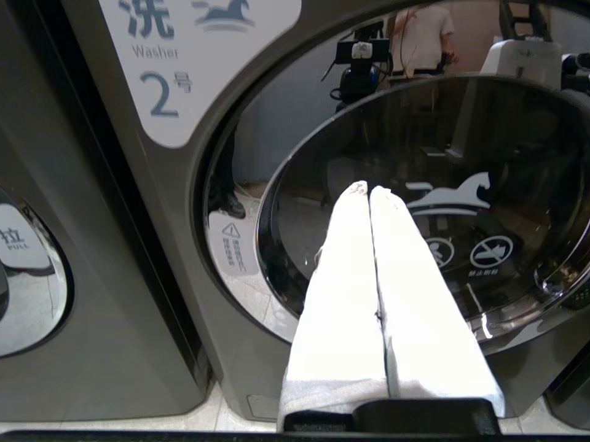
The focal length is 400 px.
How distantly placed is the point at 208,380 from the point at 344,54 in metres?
0.800

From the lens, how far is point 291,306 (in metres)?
0.539

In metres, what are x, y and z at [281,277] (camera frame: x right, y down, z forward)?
(-0.016, 0.071, 0.514)

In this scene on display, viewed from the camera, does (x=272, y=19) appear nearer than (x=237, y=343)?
Yes

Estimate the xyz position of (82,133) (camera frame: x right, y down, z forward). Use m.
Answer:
(-0.217, -0.090, 0.437)

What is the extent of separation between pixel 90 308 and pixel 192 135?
37.0cm

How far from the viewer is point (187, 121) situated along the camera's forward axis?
1.202ft

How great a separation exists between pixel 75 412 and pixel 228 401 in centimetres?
31.6

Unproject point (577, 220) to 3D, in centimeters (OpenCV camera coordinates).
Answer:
(32.4, -0.1, 43.4)

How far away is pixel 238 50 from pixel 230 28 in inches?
0.64

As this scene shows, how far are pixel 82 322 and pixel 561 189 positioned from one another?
671mm

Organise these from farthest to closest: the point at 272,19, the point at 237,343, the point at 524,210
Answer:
the point at 237,343 → the point at 524,210 → the point at 272,19

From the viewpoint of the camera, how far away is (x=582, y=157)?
376 mm

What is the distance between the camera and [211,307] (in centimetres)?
57.6

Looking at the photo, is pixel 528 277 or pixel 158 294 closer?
pixel 528 277

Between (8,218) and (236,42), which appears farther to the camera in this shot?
(8,218)

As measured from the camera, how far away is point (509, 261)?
483 millimetres

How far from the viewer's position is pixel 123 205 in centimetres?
51.5

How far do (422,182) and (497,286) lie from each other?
0.710 ft

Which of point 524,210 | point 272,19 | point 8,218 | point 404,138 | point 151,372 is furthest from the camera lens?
point 151,372

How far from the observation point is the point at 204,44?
316mm

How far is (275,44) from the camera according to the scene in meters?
0.309

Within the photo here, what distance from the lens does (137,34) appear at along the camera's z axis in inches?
12.54
